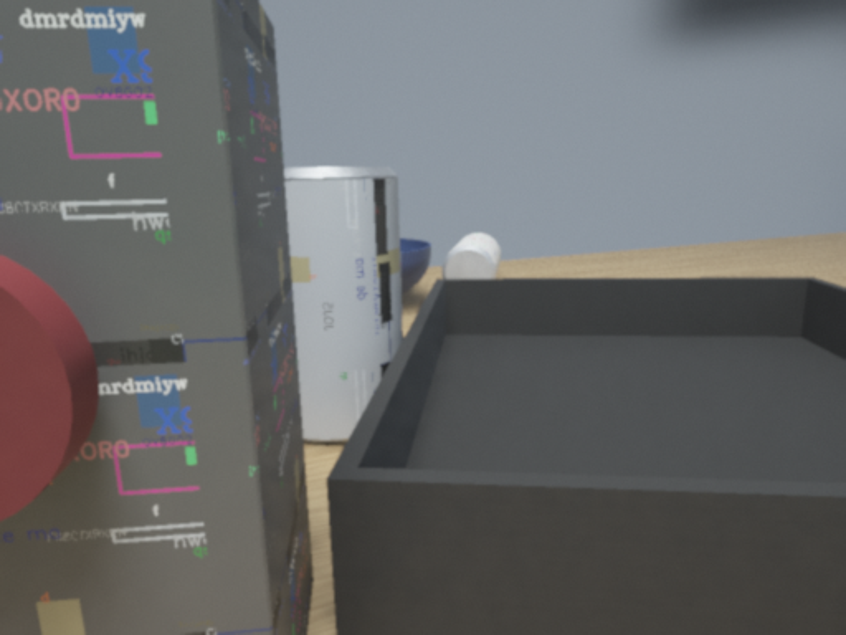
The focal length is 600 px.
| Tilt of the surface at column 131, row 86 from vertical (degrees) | 0 deg |
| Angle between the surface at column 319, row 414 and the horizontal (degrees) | 90 deg |
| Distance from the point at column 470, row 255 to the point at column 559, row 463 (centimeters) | 36.2 centimeters |
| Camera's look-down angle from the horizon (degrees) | 13 deg |
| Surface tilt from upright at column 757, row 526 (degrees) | 0 deg |
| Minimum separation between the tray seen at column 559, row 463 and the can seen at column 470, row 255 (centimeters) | 15.1 centimeters |
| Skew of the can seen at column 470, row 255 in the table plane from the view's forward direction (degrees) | 10 deg |
